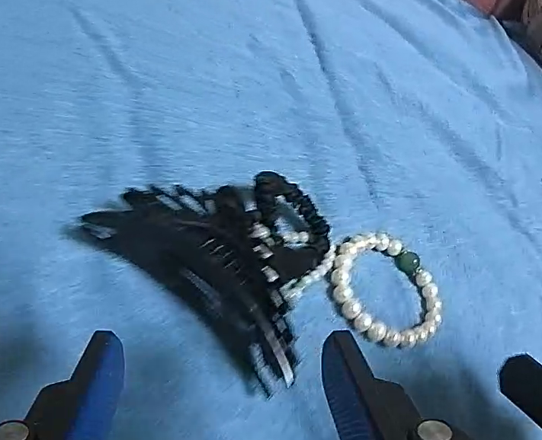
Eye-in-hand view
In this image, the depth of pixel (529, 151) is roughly 41.2cm.
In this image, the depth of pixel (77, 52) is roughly 25.8cm.
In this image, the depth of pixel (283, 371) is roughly 17.4cm.
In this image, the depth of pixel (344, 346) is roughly 10.9cm.
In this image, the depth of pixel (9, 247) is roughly 17.9cm.
